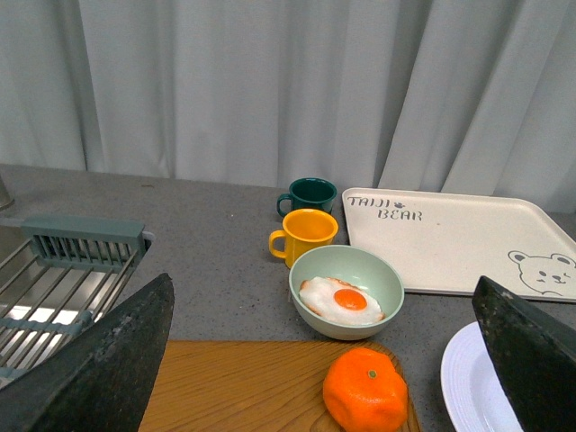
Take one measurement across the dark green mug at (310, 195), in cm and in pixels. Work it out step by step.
Actual size ≈ 9.3 cm
Opposite edges: (278, 198), (336, 193)
Apparent size = √((336 − 278)² + (198 − 193)²) = 58 px
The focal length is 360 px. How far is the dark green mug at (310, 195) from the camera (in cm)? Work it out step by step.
Depth = focal length × actual size / apparent size = 360 × 9.3 / 58 = 57.7 cm
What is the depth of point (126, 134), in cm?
68.2
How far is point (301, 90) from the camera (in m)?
0.614
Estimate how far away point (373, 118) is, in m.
0.616
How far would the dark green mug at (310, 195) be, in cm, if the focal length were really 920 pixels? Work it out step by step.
Depth = focal length × actual size / apparent size = 920 × 9.3 / 58 = 147.5 cm
